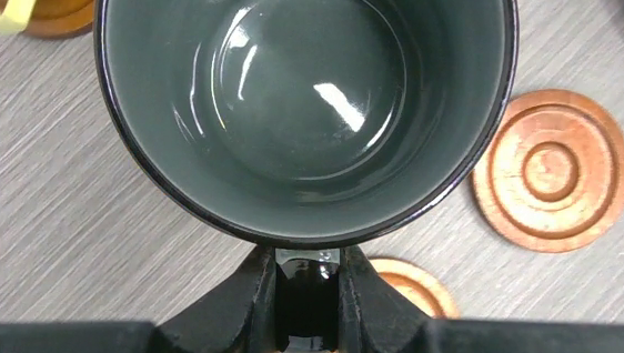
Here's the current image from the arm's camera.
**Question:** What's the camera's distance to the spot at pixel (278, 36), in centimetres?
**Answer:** 14 cm

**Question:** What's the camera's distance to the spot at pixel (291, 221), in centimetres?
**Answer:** 11 cm

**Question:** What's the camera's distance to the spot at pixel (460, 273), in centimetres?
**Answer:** 32 cm

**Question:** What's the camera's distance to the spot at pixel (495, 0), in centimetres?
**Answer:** 10 cm

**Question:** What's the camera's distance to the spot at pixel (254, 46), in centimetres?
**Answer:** 14 cm

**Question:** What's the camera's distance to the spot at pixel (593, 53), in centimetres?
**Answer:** 33 cm

